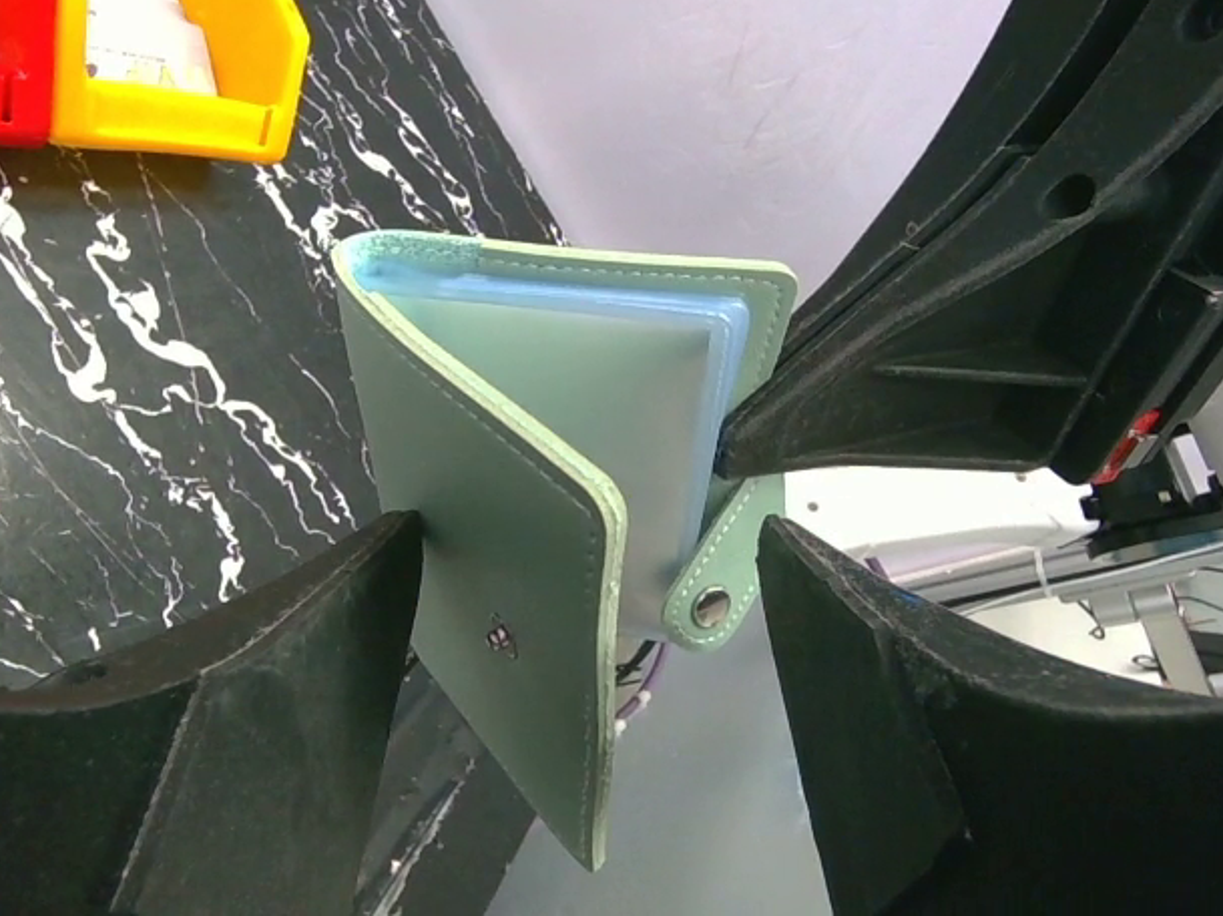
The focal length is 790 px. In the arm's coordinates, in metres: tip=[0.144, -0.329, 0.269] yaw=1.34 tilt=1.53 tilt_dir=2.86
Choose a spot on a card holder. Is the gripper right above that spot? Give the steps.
Card holder: at (525, 519)
Going straight down, the gripper lands at: (28, 745)
Error right in the image ~ -0.031 m (as if seen from straight overhead; perspective puts the point's pixel right of the landing spot)
Error up in the image ~ -0.016 m (as if seen from straight overhead; perspective puts the point's pixel above the landing spot)
Image right, in the arm's axes = (cos(yaw), sin(yaw)) = (cos(1.34), sin(1.34)) = (0.229, 0.973)
Image up, in the arm's axes = (-sin(yaw), cos(yaw)) = (-0.973, 0.229)
Move = error right * image right + error up * image up = -0.031 * (0.229, 0.973) + (-0.016) * (-0.973, 0.229) = (0.008, -0.034) m
New position = tip + move = (0.144, -0.329) + (0.008, -0.034) = (0.152, -0.363) m
Length of the move = sqrt(0.008**2 + (-0.034)**2) = 0.035 m
Lined up (within 0.02 m)? 0.035 >= 0.02, so no
